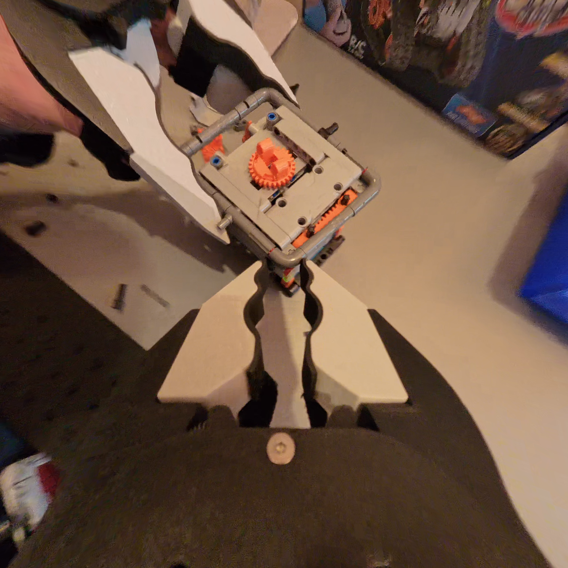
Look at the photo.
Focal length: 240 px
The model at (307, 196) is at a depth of 142 mm.
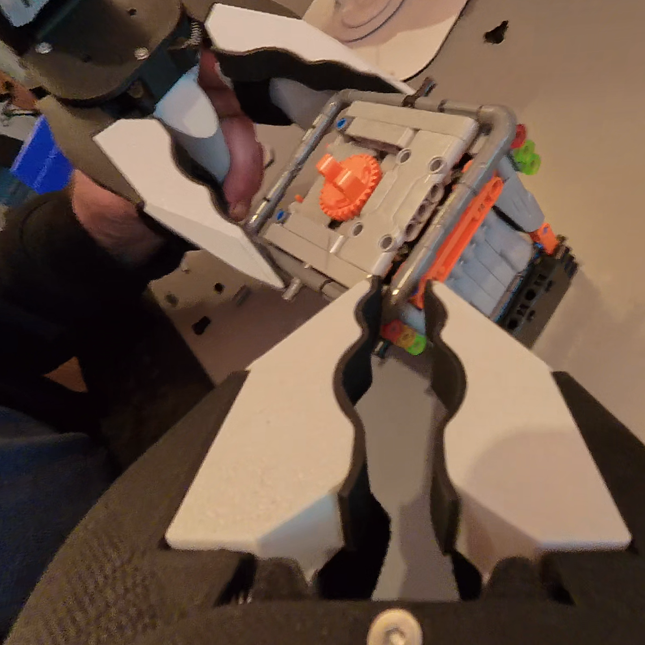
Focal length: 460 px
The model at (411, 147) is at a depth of 164 mm.
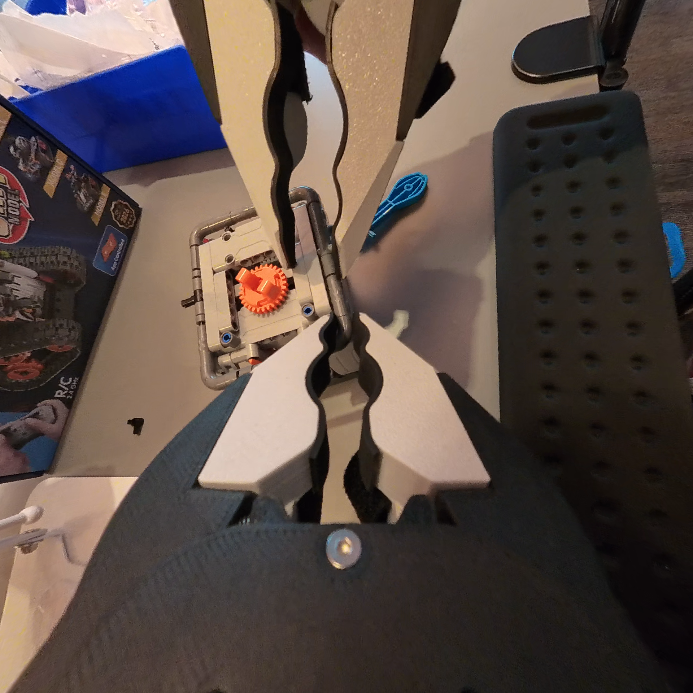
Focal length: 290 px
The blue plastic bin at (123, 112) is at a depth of 310 mm.
